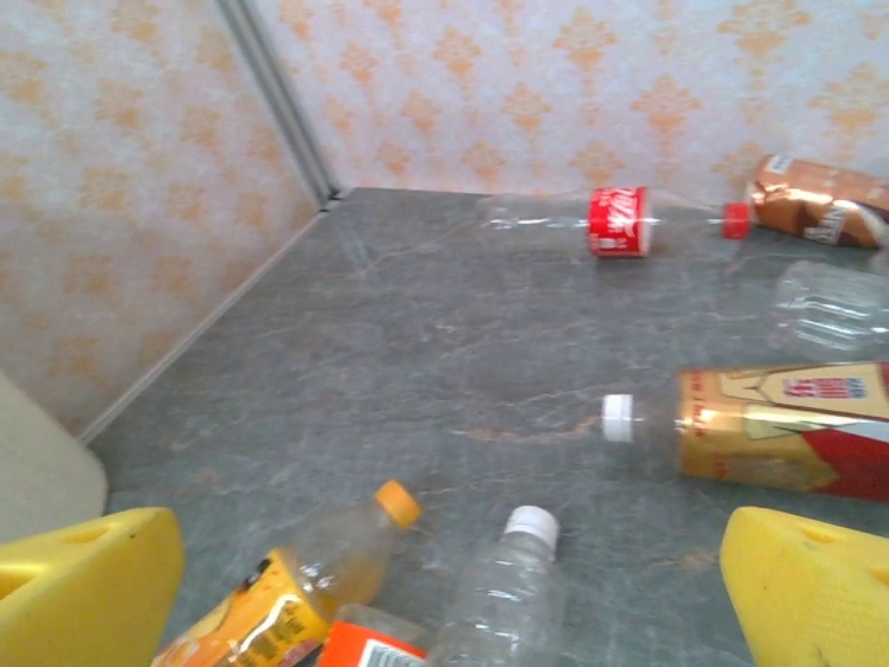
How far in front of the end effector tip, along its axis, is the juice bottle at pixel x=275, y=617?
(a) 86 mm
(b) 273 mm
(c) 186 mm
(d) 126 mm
(d) 126 mm

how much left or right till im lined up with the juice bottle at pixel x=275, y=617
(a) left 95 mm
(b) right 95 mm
(a) left 95 mm

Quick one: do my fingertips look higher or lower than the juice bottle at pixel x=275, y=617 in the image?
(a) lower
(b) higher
(b) higher

